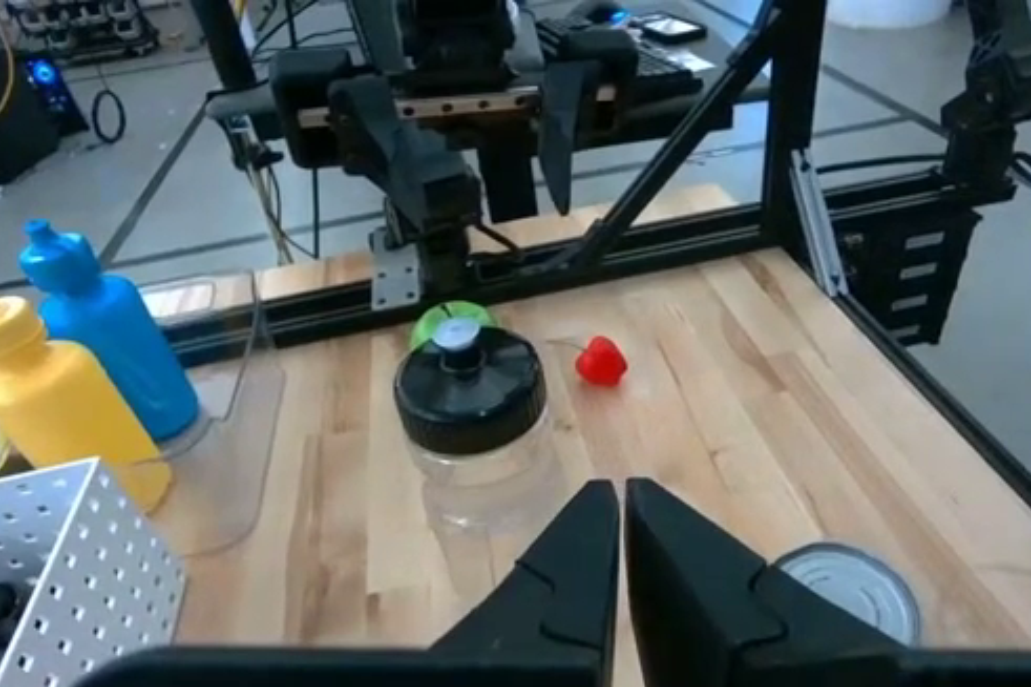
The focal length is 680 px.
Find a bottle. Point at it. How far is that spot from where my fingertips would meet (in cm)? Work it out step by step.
Where the fingertips would meet: at (623, 503), depth ~ 11.0 cm
Bottle: at (95, 311), depth ~ 50.9 cm
Ahead = object depth - fingertip depth = 50.9 - 11.0 = 39.9 cm
Right of the fingertips ~ -36.1 cm
Down from the fingertips ~ -7.4 cm
Straight-line distance = sqrt(ahead**2 + right**2 + down**2) = sqrt(39.9**2 + (-36.1)**2 + (-7.4)**2) = 54.3 cm
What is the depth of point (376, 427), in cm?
58.8
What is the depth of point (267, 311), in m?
0.722
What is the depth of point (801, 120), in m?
0.655
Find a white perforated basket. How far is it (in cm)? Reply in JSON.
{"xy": [15, 545], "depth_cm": 43.3}
